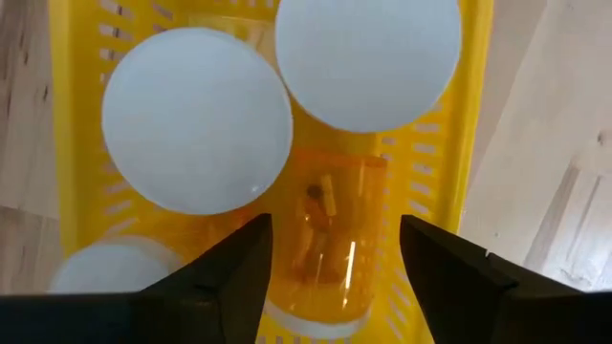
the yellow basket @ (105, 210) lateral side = left
